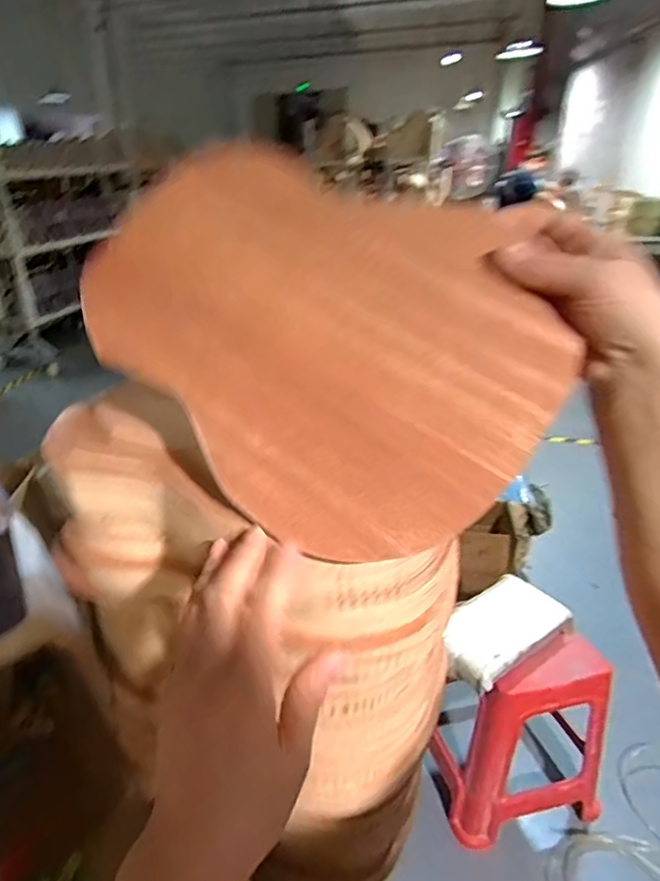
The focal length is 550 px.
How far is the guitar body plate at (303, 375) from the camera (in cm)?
36.5
